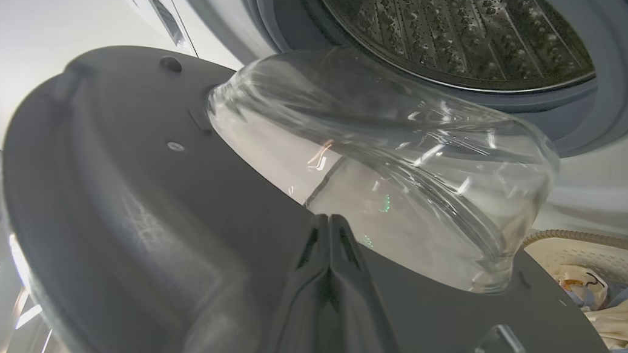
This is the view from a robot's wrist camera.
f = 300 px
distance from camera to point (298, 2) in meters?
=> About 0.325 m
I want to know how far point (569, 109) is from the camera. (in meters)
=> About 0.250 m
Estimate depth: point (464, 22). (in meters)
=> About 0.403 m
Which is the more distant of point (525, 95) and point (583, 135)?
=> Point (525, 95)
